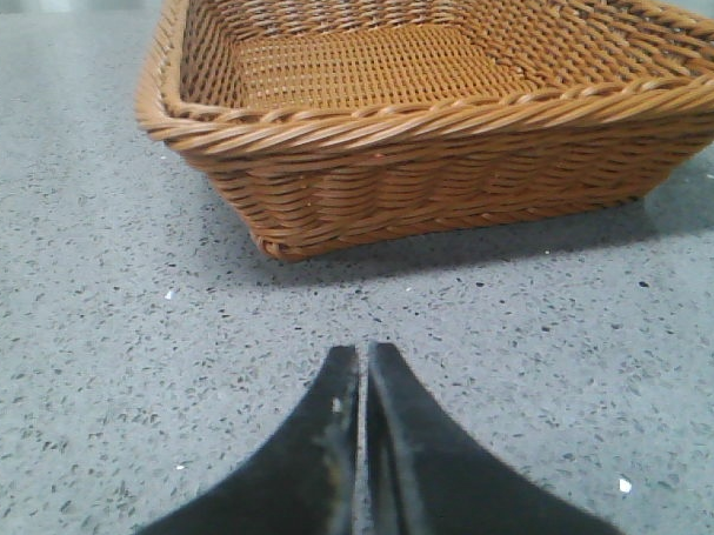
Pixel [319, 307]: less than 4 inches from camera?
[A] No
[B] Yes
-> A
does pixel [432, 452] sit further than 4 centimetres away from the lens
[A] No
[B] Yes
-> B
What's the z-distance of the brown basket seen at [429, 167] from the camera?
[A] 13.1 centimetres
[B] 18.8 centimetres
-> B
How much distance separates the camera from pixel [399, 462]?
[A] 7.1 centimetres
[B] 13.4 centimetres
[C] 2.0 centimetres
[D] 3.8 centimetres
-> A
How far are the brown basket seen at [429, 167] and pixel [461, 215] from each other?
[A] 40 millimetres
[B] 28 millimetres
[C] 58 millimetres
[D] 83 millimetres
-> A
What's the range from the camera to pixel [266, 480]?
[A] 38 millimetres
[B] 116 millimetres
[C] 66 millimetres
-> C
